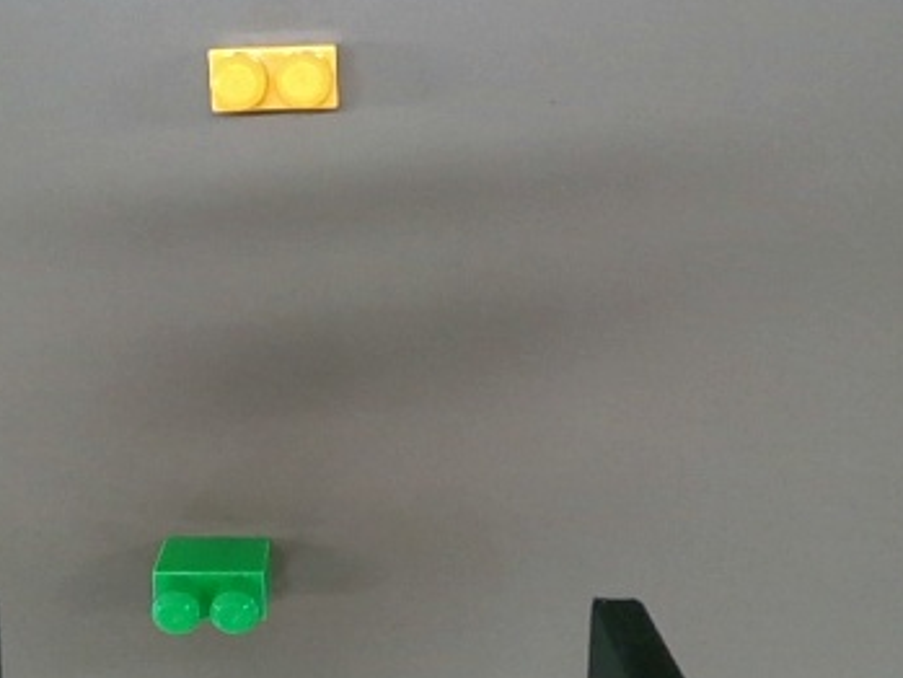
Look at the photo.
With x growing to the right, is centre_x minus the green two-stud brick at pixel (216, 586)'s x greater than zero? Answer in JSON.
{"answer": "yes"}
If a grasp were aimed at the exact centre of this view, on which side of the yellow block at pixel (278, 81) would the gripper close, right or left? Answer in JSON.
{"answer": "right"}
